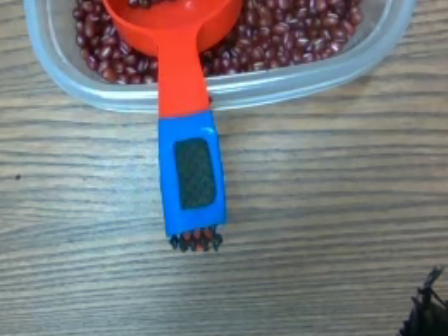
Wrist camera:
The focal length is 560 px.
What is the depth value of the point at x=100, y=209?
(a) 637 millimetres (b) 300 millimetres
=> b
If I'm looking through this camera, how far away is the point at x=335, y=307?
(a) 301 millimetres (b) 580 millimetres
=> a
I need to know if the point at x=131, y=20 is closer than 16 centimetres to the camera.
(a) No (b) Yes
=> a
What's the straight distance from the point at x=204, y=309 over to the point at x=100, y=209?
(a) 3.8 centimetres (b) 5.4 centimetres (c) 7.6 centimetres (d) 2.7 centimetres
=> c
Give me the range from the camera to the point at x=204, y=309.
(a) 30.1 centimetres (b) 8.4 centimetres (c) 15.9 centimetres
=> a
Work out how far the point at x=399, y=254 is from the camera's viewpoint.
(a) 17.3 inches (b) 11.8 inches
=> b
